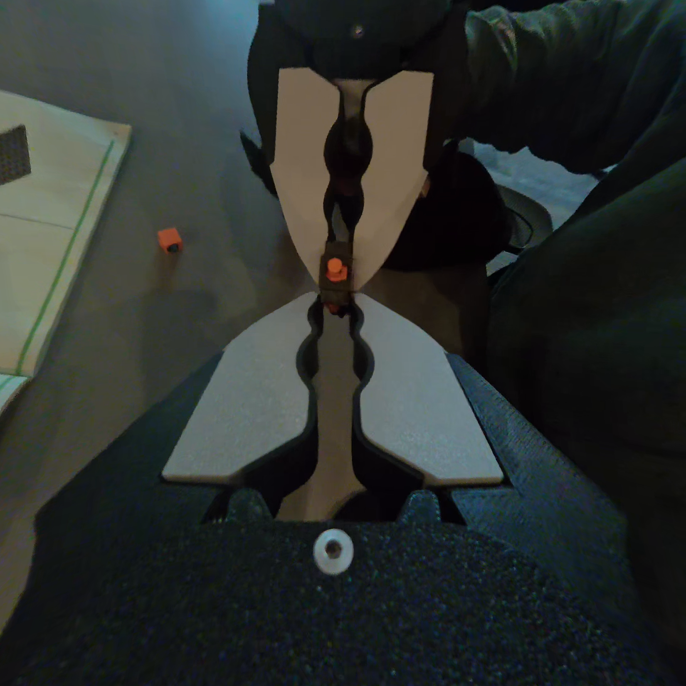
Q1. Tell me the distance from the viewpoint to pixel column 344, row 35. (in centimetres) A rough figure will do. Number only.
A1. 13

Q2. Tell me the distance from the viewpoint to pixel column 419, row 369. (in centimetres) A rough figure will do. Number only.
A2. 9

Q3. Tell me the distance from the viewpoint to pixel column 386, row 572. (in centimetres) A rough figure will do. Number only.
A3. 5

